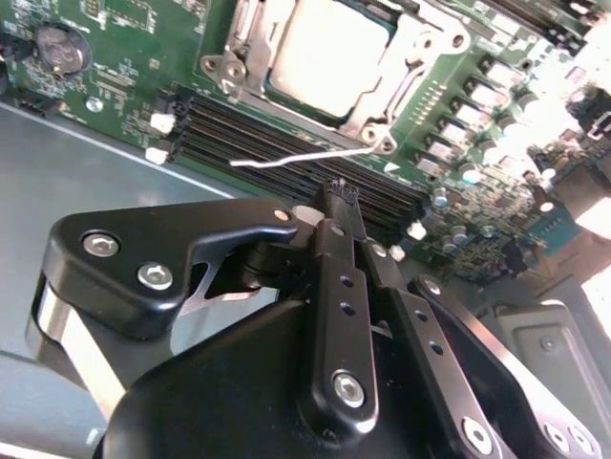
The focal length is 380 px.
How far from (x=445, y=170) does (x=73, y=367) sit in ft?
0.598

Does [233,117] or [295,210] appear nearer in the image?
[295,210]

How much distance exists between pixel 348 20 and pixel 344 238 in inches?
3.60

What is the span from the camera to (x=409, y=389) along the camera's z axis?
7.7cm

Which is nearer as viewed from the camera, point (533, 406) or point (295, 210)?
point (533, 406)

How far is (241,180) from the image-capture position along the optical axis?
21.8 cm

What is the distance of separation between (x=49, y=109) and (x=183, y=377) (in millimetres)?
198

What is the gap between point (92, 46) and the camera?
17.6 cm

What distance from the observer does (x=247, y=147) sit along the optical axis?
0.201 meters

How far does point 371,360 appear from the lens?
71 mm

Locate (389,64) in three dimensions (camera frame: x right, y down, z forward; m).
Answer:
(0.036, -0.069, 0.160)

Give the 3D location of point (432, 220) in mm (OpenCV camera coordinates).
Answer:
(67, -4, 198)

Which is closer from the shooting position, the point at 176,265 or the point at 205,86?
the point at 176,265

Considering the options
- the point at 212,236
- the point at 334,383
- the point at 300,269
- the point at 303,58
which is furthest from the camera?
the point at 303,58

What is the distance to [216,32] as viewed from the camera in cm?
16.6

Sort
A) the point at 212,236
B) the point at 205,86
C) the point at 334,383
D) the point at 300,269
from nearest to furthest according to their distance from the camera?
the point at 334,383 < the point at 212,236 < the point at 300,269 < the point at 205,86

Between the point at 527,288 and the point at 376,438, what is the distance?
19.4 centimetres

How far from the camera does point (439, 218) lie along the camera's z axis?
212 millimetres

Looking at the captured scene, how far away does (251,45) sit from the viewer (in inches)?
6.34

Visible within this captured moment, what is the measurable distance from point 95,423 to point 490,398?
11.8cm

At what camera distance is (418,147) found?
0.192m

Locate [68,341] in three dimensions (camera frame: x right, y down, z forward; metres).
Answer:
(-0.046, 0.022, 0.073)

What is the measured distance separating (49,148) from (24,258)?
69 millimetres
